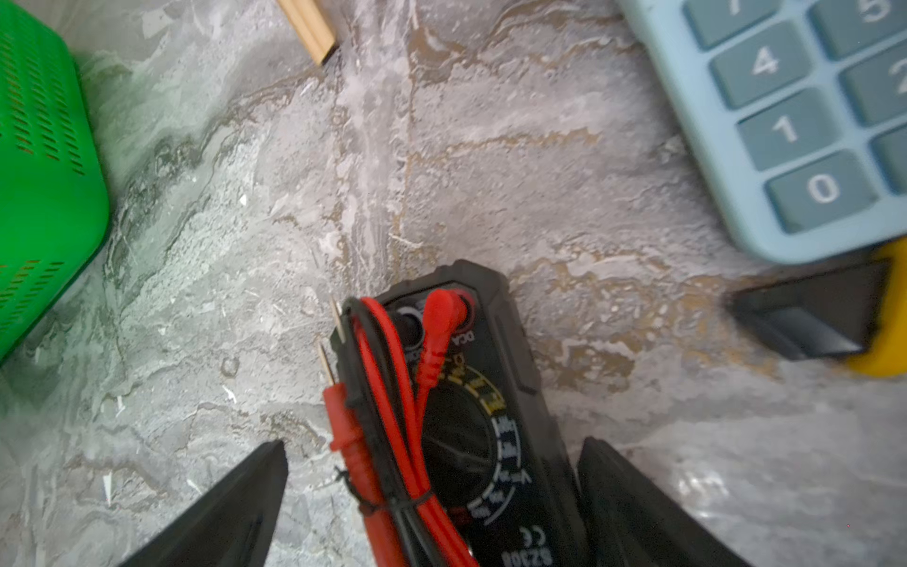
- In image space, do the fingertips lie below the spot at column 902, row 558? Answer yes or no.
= No.
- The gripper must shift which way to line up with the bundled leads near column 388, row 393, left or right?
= left
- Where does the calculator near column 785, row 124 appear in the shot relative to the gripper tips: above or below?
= Above.
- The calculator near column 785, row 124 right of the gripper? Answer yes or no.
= Yes.
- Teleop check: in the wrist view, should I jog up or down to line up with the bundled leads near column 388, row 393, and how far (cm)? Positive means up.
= 2.2
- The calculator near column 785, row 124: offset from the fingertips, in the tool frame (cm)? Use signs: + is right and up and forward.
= 9.4, 8.5, 3.2
